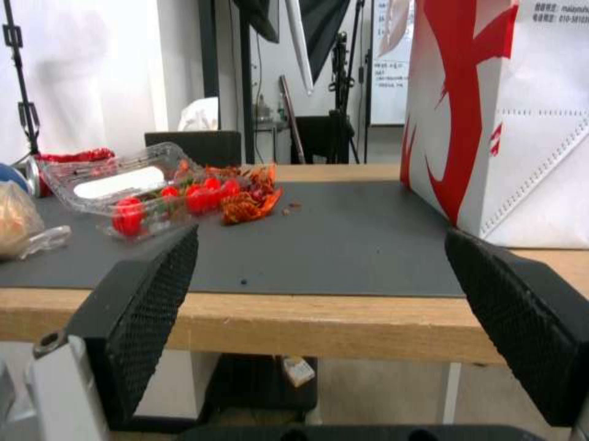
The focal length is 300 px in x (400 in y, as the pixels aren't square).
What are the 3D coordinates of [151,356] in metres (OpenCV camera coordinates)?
(-0.040, 0.028, 0.083)

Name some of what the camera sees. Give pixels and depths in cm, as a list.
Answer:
- red-and-white takeout bag (509, 111): 26.2 cm

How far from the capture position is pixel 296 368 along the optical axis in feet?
3.962

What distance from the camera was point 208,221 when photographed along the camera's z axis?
38.5 cm

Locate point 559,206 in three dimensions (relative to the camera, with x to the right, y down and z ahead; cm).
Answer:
(24.7, -1.1, 27.6)

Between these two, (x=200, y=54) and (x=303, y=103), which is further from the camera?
(x=303, y=103)

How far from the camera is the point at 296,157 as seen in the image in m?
2.824

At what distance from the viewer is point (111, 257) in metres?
0.293

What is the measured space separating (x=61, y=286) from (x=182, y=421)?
0.982 metres

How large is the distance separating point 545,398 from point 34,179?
692 mm

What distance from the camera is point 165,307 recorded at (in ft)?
0.300

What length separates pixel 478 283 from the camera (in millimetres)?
102

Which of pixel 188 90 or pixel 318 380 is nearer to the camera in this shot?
pixel 188 90

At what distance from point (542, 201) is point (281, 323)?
260 millimetres

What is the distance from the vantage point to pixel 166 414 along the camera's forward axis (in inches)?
42.22

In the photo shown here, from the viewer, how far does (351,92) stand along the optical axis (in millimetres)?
2552

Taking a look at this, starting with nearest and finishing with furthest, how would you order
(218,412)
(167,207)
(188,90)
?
(167,207) → (188,90) → (218,412)

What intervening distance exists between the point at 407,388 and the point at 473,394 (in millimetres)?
251
